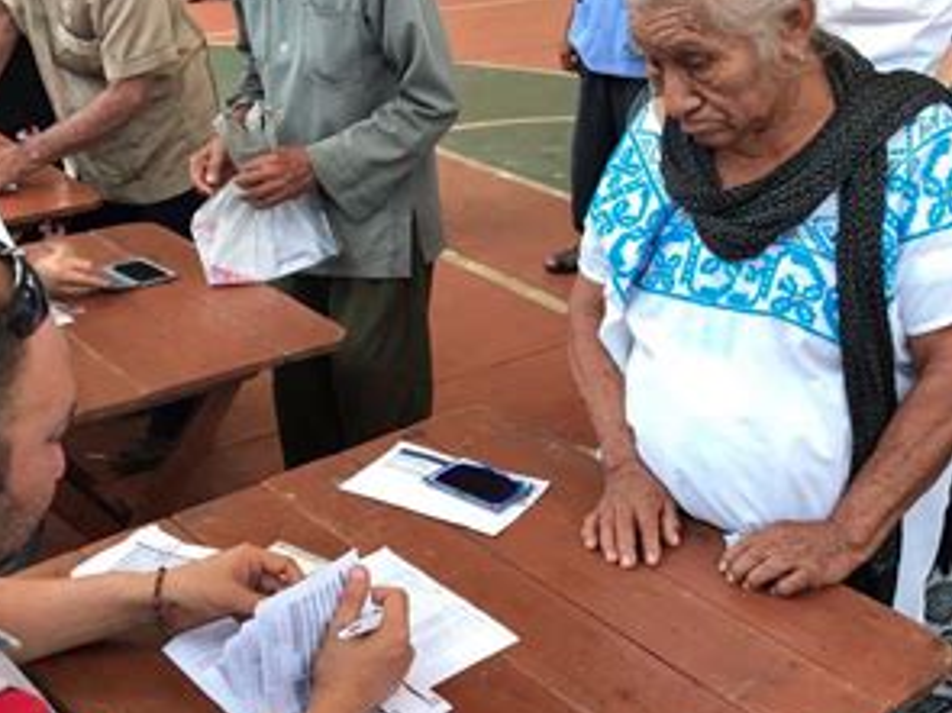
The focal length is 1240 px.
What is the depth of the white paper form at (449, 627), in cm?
159.9
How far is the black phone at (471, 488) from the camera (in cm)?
191.1
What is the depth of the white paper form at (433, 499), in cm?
191.9
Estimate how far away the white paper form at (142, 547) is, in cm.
178.5
